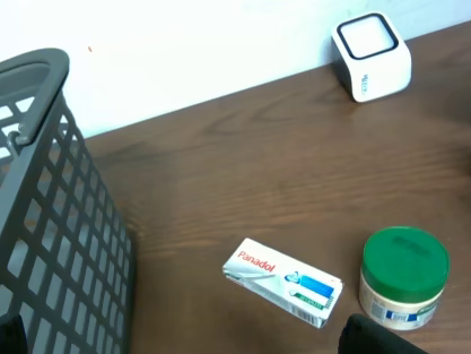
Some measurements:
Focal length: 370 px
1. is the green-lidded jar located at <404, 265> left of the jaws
nope
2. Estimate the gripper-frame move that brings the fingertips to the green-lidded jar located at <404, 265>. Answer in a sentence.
It's 7.4 inches to the right, 4.3 inches down and 7.2 inches forward in the gripper's frame.
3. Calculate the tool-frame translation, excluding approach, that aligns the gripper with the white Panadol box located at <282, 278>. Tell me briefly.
Move 4.2 inches to the right and 6.8 inches down.
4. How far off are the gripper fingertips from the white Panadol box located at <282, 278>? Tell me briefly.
The white Panadol box located at <282, 278> is 12.6 inches away.
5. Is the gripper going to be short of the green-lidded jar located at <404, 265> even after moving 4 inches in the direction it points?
yep
